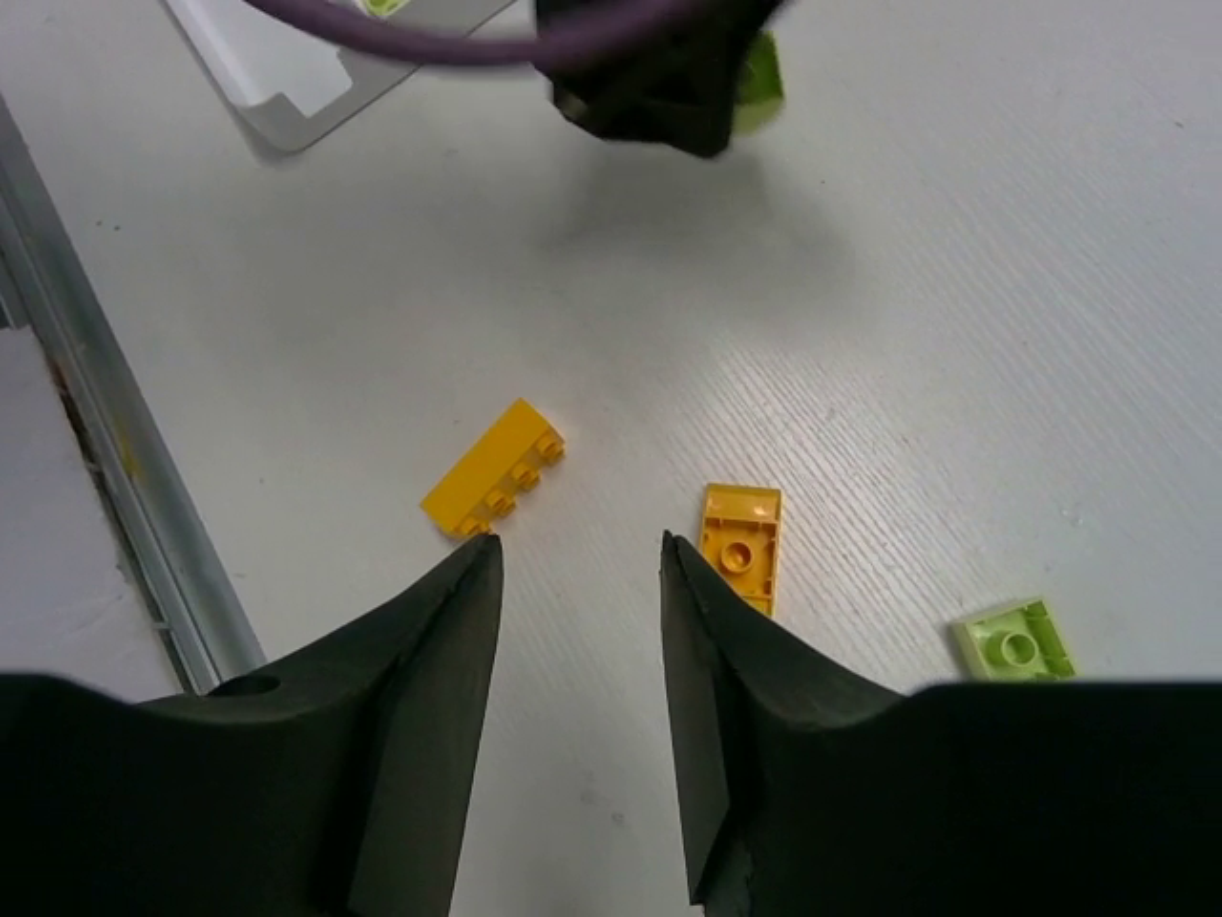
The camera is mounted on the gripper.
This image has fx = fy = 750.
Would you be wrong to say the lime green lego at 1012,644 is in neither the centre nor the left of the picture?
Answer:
no
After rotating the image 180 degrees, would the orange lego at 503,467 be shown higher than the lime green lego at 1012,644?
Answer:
no
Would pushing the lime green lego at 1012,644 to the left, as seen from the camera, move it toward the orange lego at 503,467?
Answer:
yes
